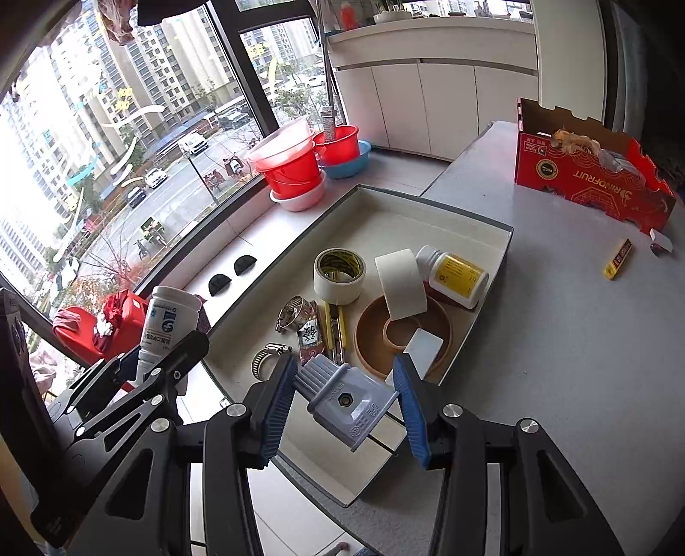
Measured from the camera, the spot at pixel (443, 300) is 23 centimetres away.
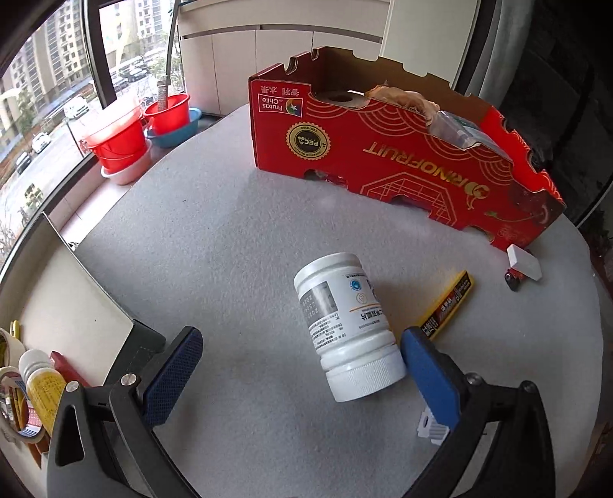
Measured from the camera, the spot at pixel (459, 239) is 18 centimetres away.
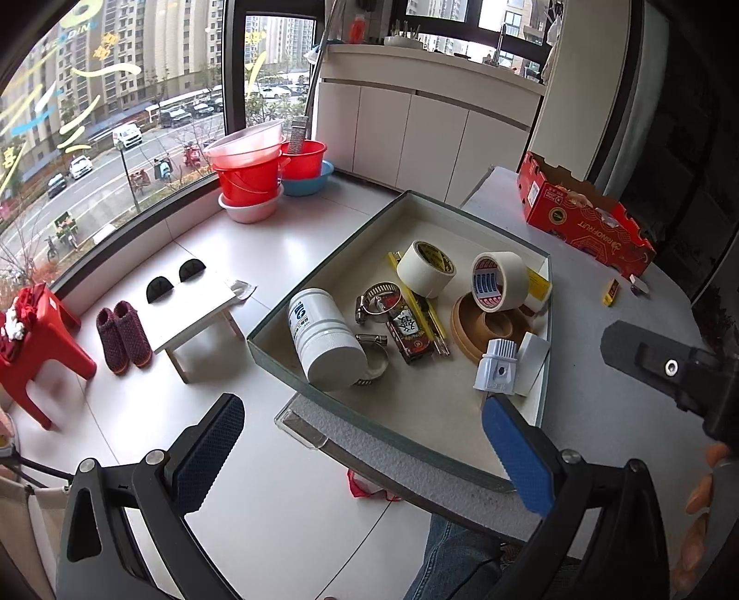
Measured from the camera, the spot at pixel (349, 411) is 16 centimetres away.
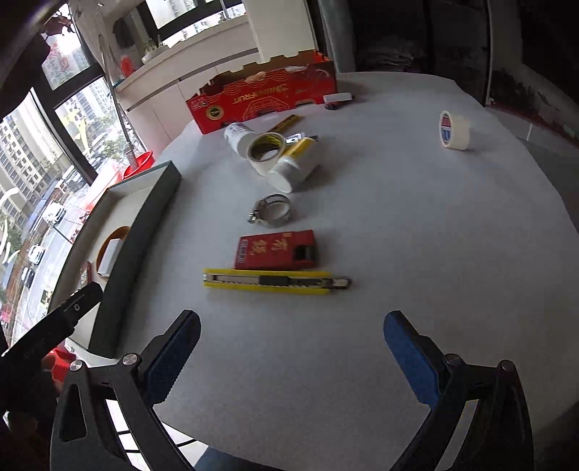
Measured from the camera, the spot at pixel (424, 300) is 14 centimetres away.
